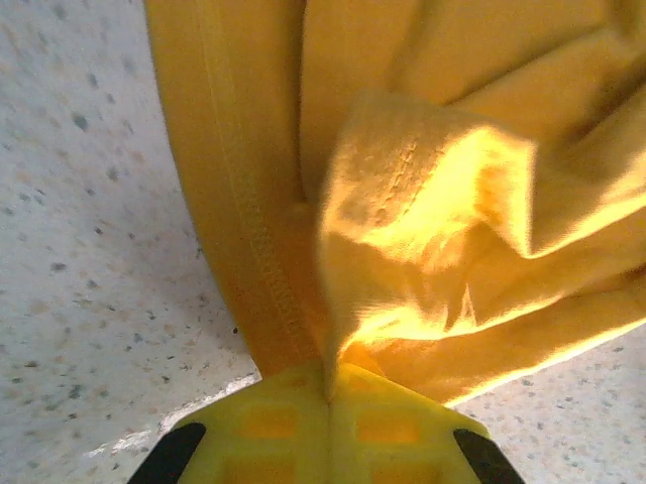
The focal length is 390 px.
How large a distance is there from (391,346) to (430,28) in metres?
0.115

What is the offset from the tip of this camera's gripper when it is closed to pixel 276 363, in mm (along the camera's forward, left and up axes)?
(31, 16, -4)

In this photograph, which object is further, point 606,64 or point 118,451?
point 606,64

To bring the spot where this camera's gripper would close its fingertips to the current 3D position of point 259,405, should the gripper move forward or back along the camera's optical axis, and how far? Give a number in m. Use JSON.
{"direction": "back", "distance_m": 0.023}

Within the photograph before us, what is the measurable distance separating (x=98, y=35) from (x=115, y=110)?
2.0cm

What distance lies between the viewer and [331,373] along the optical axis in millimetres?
82

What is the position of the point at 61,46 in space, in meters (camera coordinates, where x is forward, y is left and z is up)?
(0.103, 0.070, 0.052)

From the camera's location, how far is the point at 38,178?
10.3cm

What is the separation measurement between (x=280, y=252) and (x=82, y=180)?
2.31 inches

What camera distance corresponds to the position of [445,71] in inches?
5.68

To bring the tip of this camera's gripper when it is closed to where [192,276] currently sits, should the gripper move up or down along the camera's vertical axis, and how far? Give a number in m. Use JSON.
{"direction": "up", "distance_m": 0.024}

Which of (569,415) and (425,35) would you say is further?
(569,415)

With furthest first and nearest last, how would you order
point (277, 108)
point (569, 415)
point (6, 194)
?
point (569, 415)
point (277, 108)
point (6, 194)

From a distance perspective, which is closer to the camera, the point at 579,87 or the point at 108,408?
the point at 108,408

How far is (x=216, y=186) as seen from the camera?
118 millimetres

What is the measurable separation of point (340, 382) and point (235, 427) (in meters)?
0.023

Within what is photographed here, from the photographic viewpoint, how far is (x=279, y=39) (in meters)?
0.123

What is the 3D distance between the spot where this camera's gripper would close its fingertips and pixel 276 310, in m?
0.037

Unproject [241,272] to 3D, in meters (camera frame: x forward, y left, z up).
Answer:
(0.122, 0.025, -0.010)

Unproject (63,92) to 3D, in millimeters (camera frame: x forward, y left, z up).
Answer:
(104, 70, 40)

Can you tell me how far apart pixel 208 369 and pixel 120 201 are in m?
0.057

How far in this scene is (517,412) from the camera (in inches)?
6.95

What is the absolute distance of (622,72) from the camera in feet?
0.551

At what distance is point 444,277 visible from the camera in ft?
0.459

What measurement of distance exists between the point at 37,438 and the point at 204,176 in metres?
0.084

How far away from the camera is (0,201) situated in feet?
0.327

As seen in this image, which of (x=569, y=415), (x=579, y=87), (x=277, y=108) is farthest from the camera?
(x=569, y=415)
